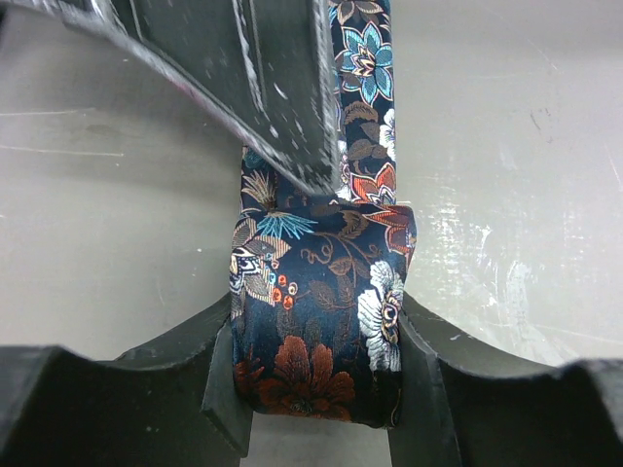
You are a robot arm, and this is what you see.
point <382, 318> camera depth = 9 cm
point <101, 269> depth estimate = 15 cm
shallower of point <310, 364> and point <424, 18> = point <310, 364>
